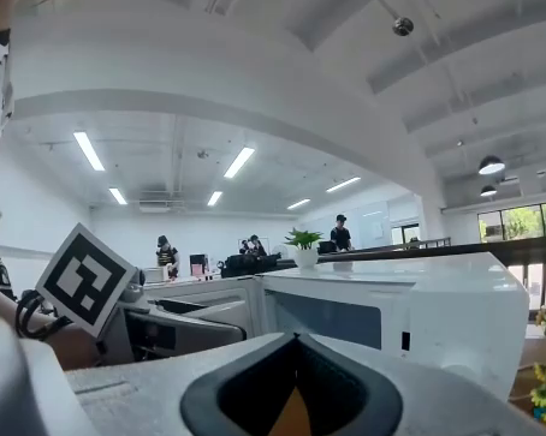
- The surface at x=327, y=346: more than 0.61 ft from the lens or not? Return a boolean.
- false
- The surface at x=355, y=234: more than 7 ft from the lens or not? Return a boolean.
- true
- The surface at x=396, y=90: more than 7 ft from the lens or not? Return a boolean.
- true
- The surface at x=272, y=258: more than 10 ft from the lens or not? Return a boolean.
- false
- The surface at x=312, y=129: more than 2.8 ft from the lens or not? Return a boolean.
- true
